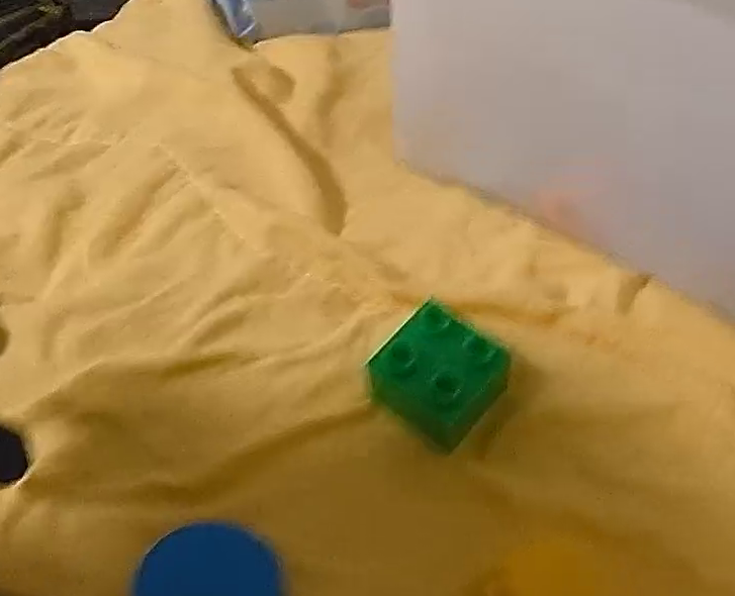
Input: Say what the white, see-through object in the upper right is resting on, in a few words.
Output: A yellow cloth
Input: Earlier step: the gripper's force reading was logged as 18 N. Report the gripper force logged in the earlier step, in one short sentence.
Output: The logged gripper force was 18 N.
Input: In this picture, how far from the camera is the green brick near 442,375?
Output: Around 207 mm.
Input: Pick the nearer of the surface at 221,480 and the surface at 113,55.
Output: The surface at 221,480.
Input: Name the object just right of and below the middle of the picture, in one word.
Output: Brick
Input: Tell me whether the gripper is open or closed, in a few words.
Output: It looks open
